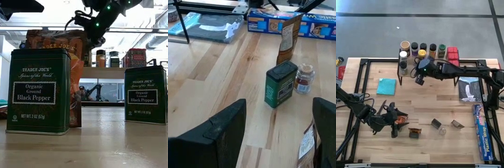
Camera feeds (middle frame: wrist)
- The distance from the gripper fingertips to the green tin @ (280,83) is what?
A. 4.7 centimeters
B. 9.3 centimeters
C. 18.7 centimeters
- C
